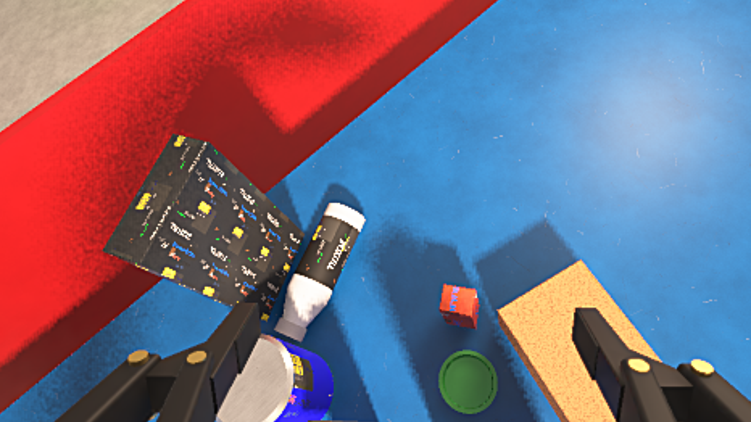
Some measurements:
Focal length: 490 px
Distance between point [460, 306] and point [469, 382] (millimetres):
84
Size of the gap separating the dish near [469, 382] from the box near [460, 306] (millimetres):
21
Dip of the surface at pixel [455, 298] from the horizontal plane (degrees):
0
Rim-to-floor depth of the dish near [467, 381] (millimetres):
7
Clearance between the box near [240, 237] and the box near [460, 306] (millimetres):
182
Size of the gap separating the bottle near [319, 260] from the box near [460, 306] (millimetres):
115
